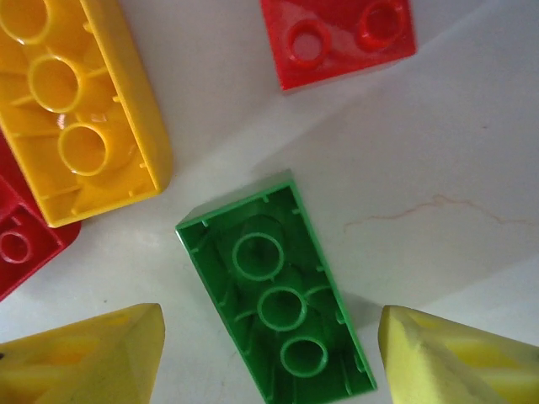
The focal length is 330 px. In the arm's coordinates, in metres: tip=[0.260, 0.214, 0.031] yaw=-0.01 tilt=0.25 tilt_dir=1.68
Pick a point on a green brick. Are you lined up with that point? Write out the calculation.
Green brick: at (269, 290)
Where the gripper would land: (272, 320)
Gap right in the picture ≈ 0.000 m
Gap up in the picture ≈ 0.012 m
Picture right, in the arm's axes = (cos(yaw), sin(yaw)) = (cos(-0.01), sin(-0.01)) = (1.000, -0.010)
Picture up, in the arm's axes = (-sin(yaw), cos(yaw)) = (0.010, 1.000)
Move = gap right × picture right + gap up × picture up = 0.000 × (1.000, -0.010) + 0.012 × (0.010, 1.000) = (0.000, 0.012) m
New position = tip + move = (0.260, 0.214) + (0.000, 0.012) = (0.260, 0.226) m
Distance to move = √(0.000² + 0.012²) = 0.012 m
Lined up (within 0.02 m)? 0.012 < 0.02, so yes
